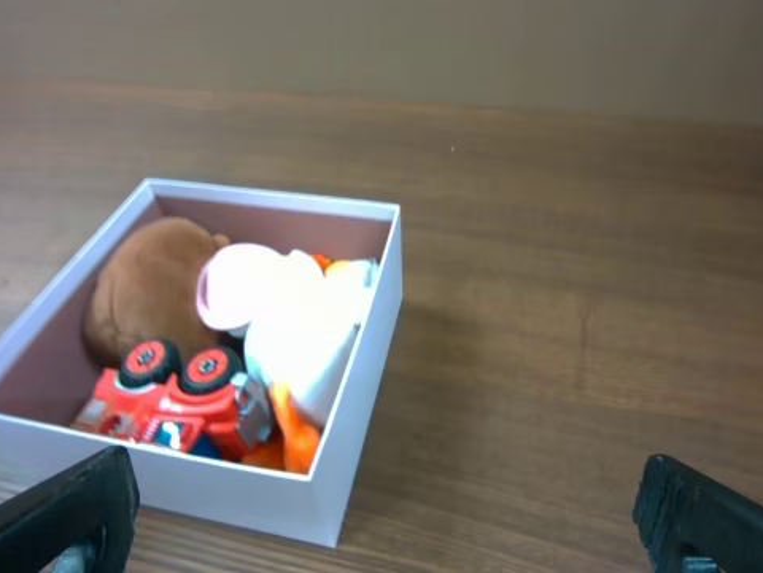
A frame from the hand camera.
Q1. With 470 millimetres more along my pointing direction, would I still be short of the brown plush at pixel x=140, y=309? Format: JSON
A1. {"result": false}

Q2. Am I to the right of the brown plush at pixel x=140, y=309, meaning I should slide left? Format: JSON
A2. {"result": true}

